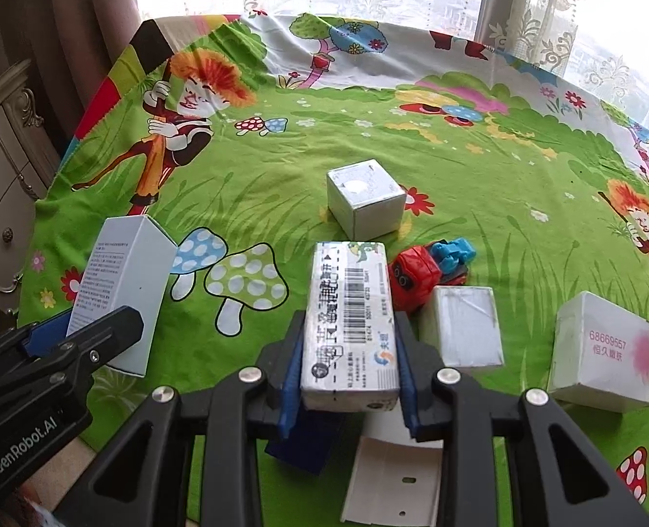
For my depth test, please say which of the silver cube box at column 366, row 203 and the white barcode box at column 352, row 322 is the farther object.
the silver cube box

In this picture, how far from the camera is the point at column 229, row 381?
3.1 in

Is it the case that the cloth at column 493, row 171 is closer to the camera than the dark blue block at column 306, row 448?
no

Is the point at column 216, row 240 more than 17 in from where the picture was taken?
no

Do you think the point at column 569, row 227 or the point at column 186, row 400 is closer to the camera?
the point at column 186, row 400

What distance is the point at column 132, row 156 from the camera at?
9.2 in

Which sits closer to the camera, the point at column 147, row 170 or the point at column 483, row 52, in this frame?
the point at column 147, row 170

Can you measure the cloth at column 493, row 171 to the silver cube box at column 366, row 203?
6.6 in

